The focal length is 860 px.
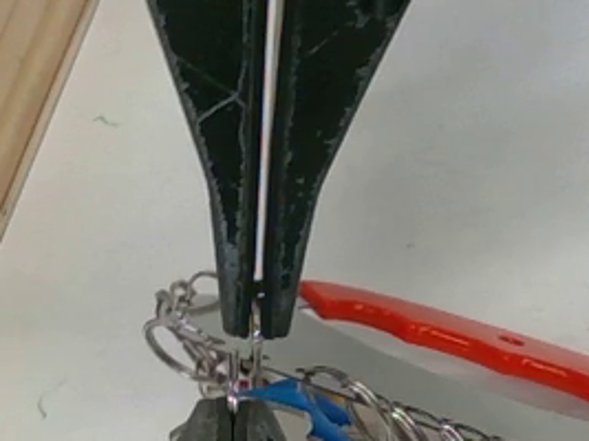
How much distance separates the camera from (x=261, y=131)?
0.14 m

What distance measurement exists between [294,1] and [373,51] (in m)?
0.01

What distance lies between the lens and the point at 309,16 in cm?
12.1

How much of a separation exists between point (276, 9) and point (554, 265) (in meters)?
0.16

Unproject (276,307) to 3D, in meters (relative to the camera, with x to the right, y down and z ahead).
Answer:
(-0.003, 0.016, 0.159)

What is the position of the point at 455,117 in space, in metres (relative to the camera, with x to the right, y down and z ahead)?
(0.054, -0.034, 0.300)

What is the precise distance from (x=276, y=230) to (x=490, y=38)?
18.8cm

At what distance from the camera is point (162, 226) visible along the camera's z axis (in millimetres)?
337

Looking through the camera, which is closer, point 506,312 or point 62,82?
point 506,312

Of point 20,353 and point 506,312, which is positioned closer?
point 506,312

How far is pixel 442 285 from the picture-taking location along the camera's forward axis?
0.27m

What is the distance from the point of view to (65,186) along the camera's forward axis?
14.84 inches

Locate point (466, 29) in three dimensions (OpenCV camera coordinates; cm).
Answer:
(6.1, -6.7, 31.9)

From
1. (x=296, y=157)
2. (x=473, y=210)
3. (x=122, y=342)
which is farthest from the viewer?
(x=122, y=342)

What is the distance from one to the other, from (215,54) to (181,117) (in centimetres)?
24.2

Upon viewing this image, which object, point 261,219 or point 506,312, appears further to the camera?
point 506,312

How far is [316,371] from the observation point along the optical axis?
0.538 feet

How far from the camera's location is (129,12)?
0.42 meters

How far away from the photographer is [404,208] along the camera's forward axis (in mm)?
290

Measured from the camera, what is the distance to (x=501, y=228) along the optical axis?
270mm

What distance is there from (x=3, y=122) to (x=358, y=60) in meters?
0.29

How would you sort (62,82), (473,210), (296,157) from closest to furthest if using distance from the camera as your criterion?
(296,157) < (473,210) < (62,82)

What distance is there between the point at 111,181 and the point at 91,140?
0.03 meters
